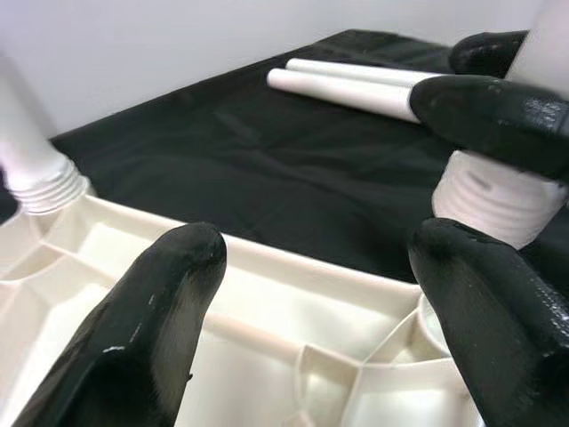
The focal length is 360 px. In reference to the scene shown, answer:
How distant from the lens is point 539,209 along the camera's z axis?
0.149 meters

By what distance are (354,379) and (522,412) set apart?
12.8cm

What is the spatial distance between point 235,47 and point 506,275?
535mm

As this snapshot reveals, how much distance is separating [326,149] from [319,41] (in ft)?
1.128

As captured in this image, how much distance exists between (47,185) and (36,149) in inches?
0.99

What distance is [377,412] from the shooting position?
174 mm

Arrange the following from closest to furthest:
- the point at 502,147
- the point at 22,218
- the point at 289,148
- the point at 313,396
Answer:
the point at 502,147
the point at 313,396
the point at 22,218
the point at 289,148

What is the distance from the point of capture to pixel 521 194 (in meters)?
0.145

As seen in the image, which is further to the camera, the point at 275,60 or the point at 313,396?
the point at 275,60

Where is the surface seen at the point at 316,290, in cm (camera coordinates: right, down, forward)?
(1.6, 4.7, 22.0)

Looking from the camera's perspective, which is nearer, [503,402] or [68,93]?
[503,402]

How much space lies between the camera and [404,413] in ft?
0.564

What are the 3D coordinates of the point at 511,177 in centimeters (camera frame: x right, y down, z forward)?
(8.7, -1.4, 14.2)

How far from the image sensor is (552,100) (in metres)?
0.110

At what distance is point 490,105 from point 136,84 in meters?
0.448

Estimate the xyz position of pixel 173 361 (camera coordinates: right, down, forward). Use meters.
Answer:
(-0.022, 0.028, 0.068)

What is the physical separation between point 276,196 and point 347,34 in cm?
46.1

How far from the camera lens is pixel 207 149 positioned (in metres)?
0.382

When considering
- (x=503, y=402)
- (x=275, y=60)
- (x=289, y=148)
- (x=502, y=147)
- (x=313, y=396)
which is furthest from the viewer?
(x=275, y=60)

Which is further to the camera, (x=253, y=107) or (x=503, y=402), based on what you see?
(x=253, y=107)

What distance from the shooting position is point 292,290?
0.747 feet

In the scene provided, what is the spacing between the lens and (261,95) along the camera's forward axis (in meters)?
0.467

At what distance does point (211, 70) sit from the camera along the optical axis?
0.518m
